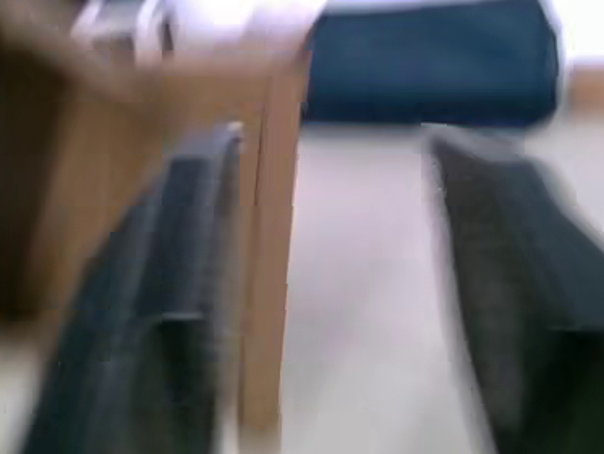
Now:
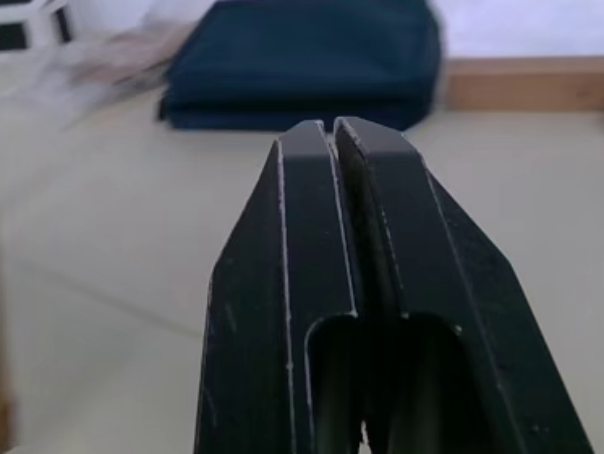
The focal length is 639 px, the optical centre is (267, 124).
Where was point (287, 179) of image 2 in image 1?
on the gripper
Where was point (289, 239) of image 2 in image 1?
on the gripper
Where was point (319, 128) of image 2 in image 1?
on the gripper
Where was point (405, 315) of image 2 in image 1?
on the gripper
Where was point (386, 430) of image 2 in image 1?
on the gripper
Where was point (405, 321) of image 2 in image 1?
on the gripper
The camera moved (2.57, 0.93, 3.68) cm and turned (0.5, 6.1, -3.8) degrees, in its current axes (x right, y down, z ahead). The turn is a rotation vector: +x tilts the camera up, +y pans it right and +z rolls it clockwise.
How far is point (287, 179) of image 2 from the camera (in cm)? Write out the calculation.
Same point in image 1: it moves with the camera, so can't triangulate
Estimated depth ~ 7.6 cm
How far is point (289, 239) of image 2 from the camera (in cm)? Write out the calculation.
Same point in image 1: it moves with the camera, so can't triangulate
Estimated depth ~ 6.7 cm
